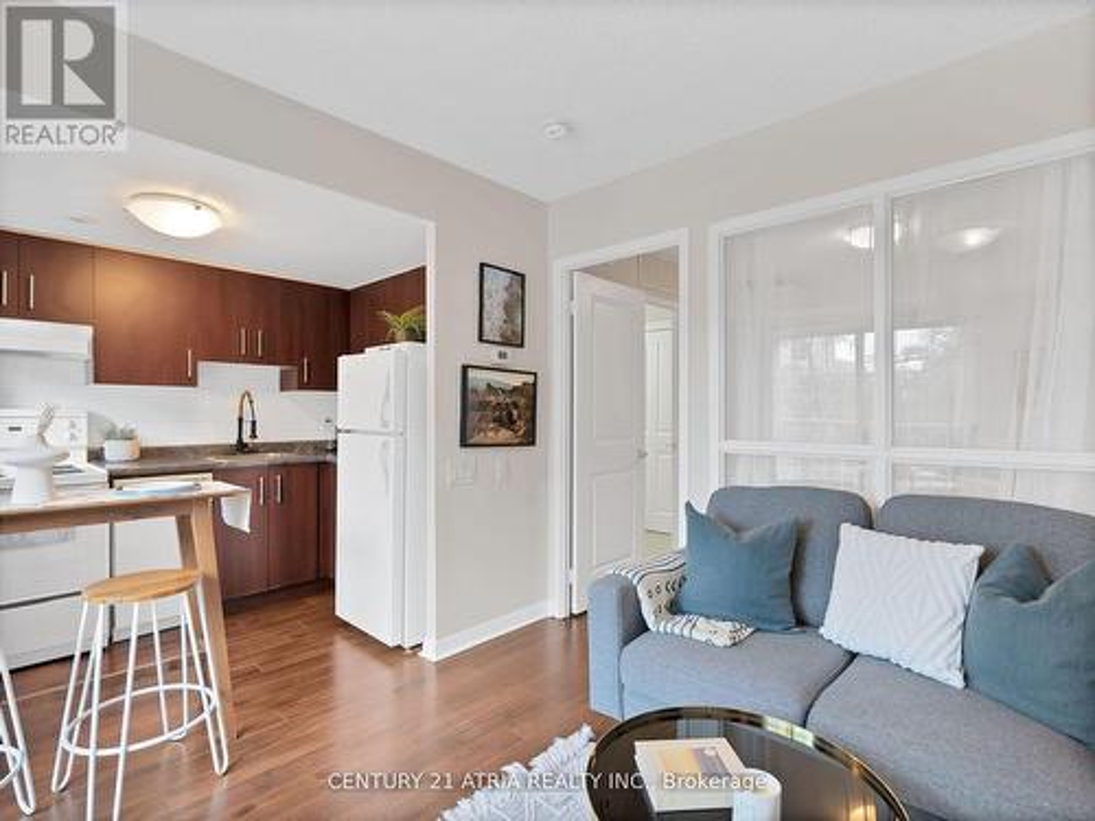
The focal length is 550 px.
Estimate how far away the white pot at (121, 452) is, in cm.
345.7
